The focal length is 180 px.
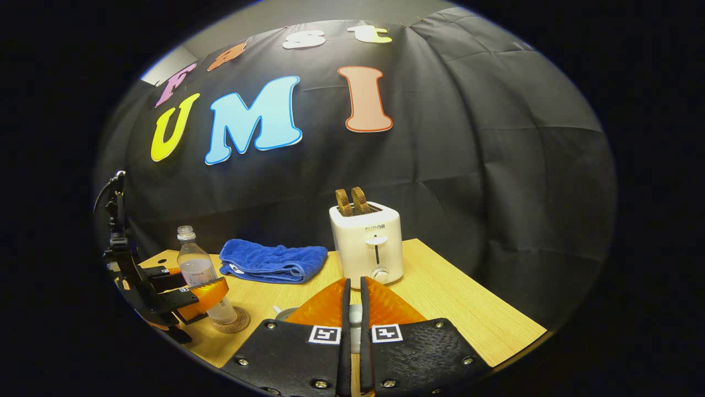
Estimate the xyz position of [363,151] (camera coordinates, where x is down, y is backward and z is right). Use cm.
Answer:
(-17.6, -50.9, 3.4)

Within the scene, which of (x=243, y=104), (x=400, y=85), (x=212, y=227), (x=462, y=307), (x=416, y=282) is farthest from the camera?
(x=400, y=85)

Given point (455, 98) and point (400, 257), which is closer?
point (400, 257)

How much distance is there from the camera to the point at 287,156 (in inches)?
17.88

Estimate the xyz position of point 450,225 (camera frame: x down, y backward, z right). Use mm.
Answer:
(81, -508, 318)

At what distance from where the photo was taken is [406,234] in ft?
1.832

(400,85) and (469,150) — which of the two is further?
(400,85)

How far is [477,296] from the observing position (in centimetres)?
20.5

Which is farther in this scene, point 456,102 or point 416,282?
point 456,102

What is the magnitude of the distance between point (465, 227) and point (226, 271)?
71.7cm

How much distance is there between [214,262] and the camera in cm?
42.3

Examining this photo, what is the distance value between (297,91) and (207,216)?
0.547m

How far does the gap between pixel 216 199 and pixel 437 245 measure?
2.426ft

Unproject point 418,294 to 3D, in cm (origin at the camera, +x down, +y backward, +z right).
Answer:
(18.9, -26.7, 12.1)

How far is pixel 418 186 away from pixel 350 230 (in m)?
0.356

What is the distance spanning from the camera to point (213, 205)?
0.432 metres

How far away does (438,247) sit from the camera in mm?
534

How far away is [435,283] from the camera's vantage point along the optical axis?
28.5 cm

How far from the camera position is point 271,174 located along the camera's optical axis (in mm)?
453

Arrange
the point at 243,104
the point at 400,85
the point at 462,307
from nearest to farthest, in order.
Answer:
the point at 462,307 < the point at 243,104 < the point at 400,85

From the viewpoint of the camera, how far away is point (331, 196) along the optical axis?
19.90 inches

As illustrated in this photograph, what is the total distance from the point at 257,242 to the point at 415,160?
0.589 m

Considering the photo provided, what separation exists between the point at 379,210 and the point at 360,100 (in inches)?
16.33
